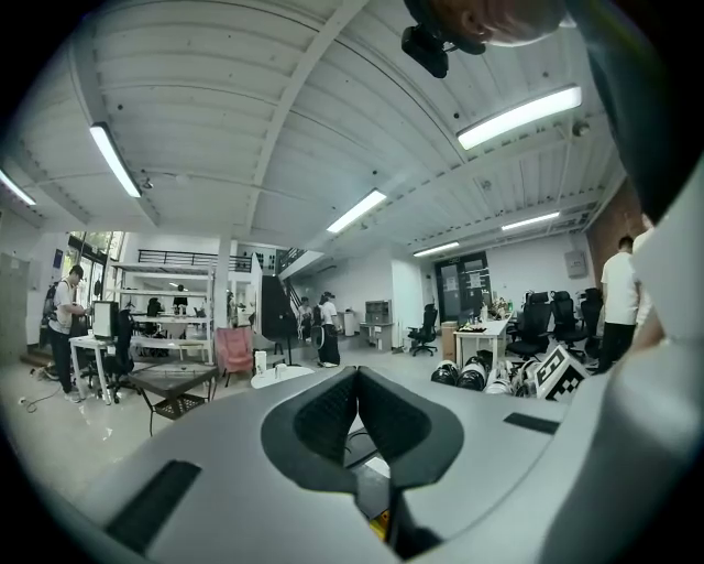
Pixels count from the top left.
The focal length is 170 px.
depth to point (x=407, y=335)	4.11 metres.
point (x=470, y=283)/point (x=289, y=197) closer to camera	Point (x=289, y=197).
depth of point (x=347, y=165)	1.82 metres.
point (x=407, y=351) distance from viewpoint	3.83 metres.
